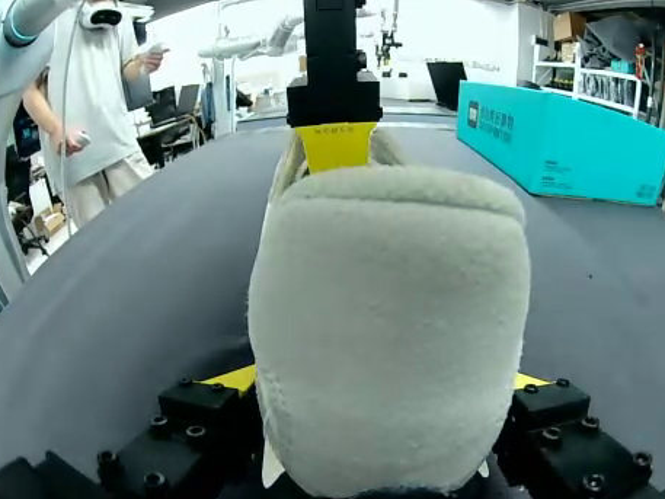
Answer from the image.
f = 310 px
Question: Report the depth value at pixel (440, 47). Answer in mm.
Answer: About 3396 millimetres.

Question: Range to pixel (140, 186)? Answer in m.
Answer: 0.492 metres or so.

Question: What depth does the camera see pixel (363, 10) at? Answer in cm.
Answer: 122.6 centimetres.

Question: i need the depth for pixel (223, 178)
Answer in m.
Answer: Depth: 0.458 metres.

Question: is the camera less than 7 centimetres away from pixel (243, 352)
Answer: no

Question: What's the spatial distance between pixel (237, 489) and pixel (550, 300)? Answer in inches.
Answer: Around 8.7 inches.

